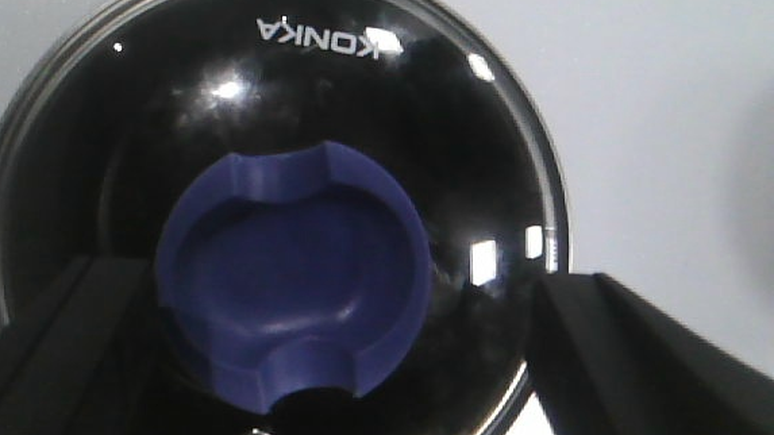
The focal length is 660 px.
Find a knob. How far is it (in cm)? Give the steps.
Pixel: (295, 270)
Endpoints: (273, 156), (315, 387)
Span in the image = sqrt((315 - 273)^2 + (387 - 156)^2) = 235 px
True span ≈ 5.3 cm
Distance = focal length * true span / span in the image = 660 * 5.3 / 235 = 14.9 cm
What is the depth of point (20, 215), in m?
0.190
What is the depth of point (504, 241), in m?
0.199
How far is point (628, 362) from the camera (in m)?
0.089
